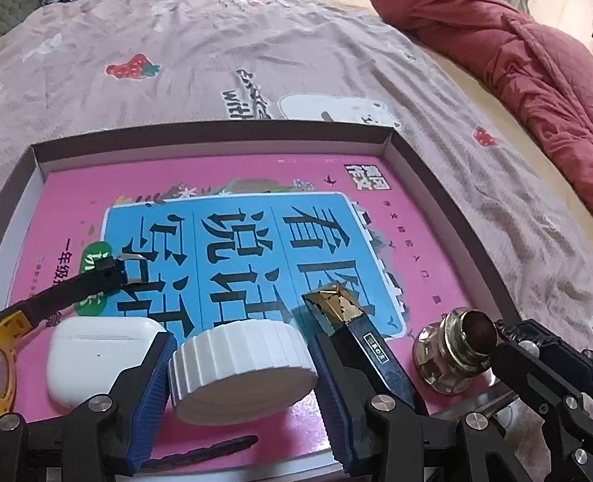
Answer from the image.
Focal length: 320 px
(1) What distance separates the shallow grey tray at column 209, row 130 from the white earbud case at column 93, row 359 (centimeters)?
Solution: 17.8 cm
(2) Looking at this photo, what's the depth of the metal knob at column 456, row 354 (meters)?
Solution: 0.136 m
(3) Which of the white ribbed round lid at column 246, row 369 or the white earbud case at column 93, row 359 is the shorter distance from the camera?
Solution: The white ribbed round lid
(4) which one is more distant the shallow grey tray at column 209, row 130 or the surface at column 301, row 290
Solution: The shallow grey tray at column 209, row 130
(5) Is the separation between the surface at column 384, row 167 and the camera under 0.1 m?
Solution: No
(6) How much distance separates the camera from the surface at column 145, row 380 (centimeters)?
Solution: 8.1 cm
